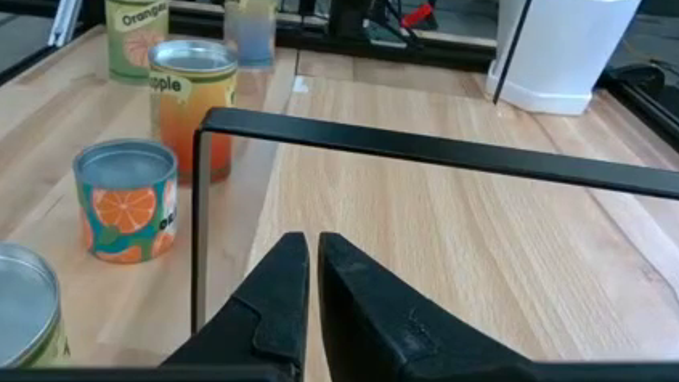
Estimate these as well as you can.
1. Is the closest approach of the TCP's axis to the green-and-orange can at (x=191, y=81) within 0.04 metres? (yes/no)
No.
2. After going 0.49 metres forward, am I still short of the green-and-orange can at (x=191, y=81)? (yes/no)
No.
